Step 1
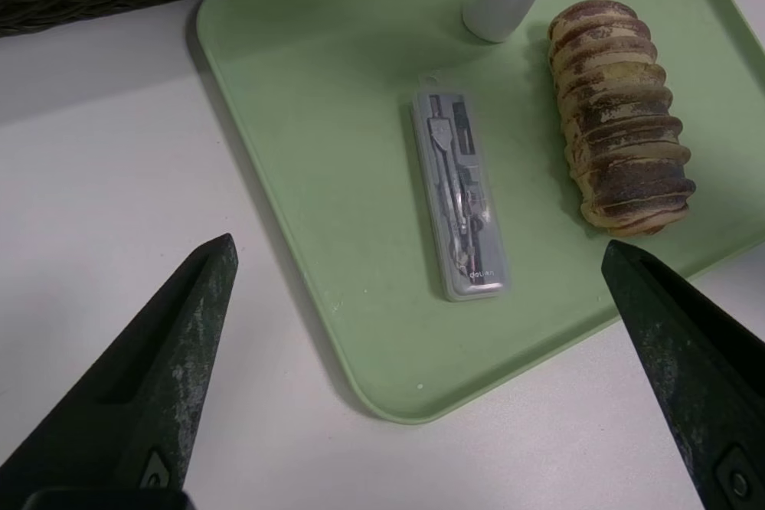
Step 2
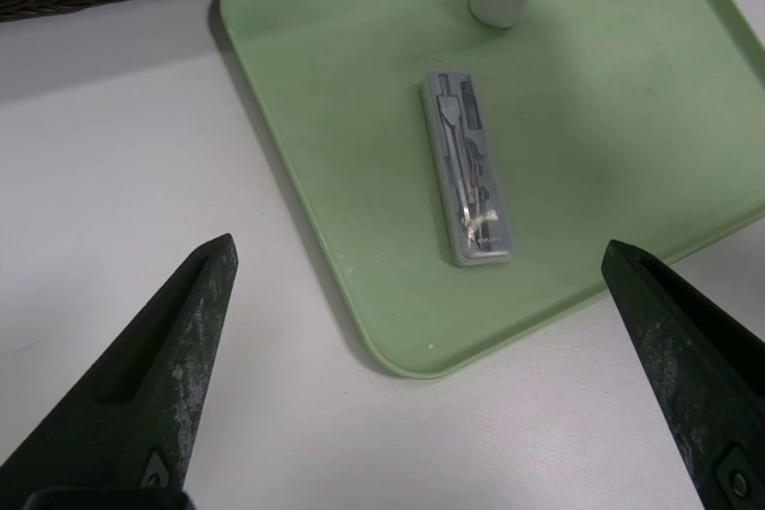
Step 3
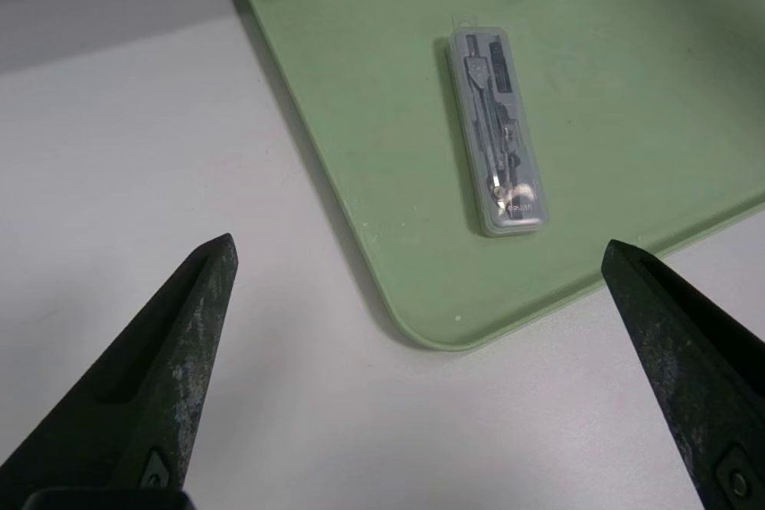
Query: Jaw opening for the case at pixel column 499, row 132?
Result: 37 millimeters
